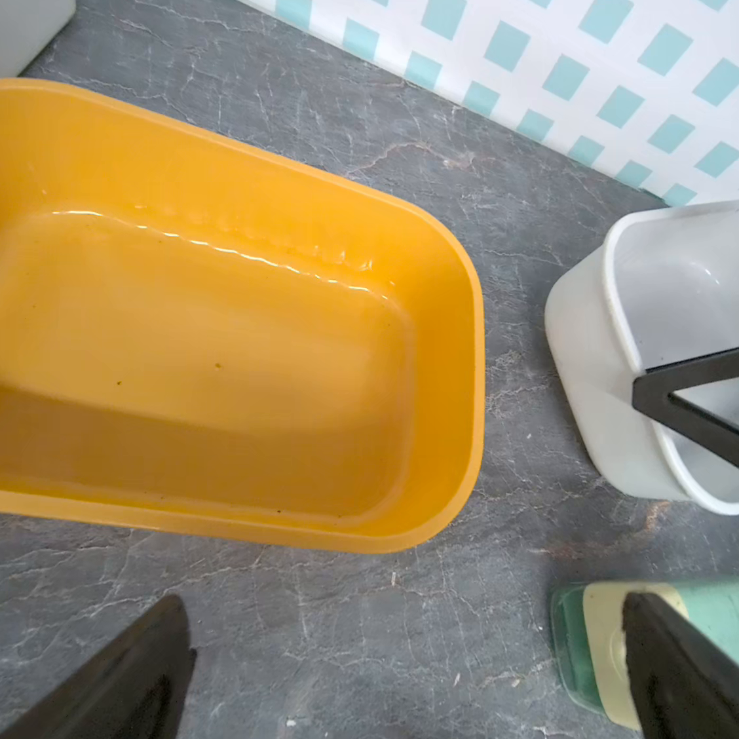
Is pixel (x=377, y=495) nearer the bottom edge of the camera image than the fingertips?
No.
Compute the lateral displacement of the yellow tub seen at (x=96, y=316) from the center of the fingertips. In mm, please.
Laterally, the yellow tub lies away from the gripper tips by 152 mm to the left.
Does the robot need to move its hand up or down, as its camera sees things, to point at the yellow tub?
As shown by the wrist cam, the gripper reaches the yellow tub in aim by moving up.
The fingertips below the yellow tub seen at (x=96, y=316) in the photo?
Yes.
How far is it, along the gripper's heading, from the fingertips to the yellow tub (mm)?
The fingertips would draw level with the yellow tub after a forward move of 145 mm.
